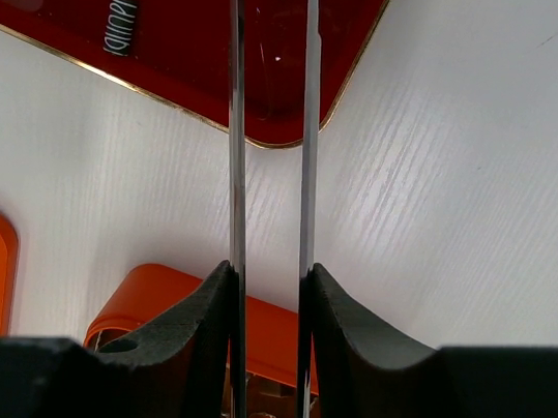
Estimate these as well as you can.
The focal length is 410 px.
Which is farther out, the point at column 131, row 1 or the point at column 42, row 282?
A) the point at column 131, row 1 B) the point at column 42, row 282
B)
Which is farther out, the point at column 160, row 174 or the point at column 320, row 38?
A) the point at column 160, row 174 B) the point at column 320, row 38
A)
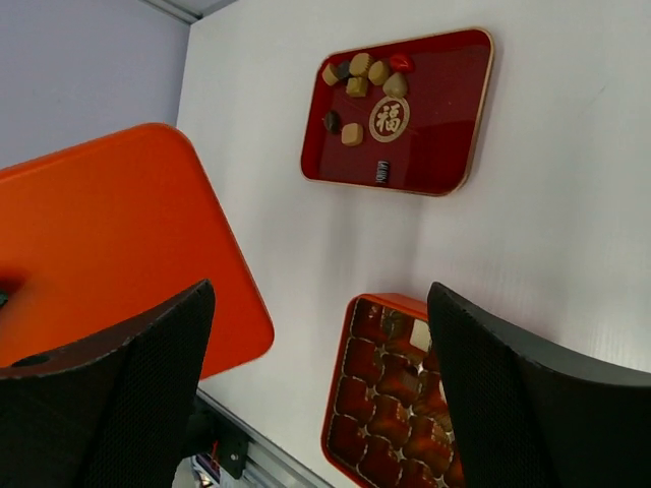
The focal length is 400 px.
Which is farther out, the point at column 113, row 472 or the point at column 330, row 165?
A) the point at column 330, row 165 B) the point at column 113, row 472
A)
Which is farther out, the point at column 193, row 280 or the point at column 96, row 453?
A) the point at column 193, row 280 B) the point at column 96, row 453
A)
